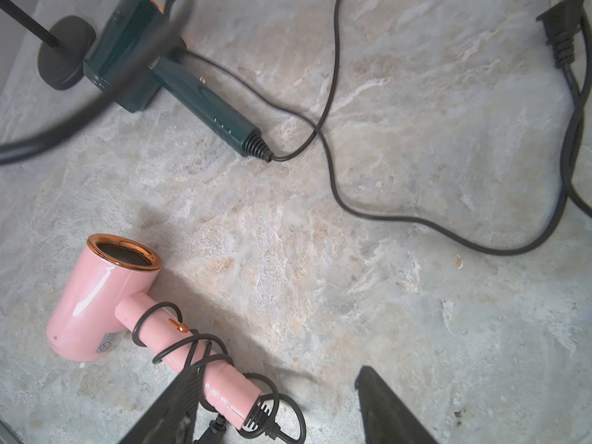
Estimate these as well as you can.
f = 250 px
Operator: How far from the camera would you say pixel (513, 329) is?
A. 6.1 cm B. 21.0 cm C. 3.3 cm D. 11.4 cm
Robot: B
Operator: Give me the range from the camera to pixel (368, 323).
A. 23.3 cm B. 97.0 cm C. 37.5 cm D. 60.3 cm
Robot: A
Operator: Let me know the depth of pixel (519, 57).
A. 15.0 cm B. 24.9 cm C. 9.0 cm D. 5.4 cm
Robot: B
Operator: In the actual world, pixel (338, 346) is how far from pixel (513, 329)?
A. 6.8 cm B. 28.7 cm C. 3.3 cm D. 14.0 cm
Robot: D
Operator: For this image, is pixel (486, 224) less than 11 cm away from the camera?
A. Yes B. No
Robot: B
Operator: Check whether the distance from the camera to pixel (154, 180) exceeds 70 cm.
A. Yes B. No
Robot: B
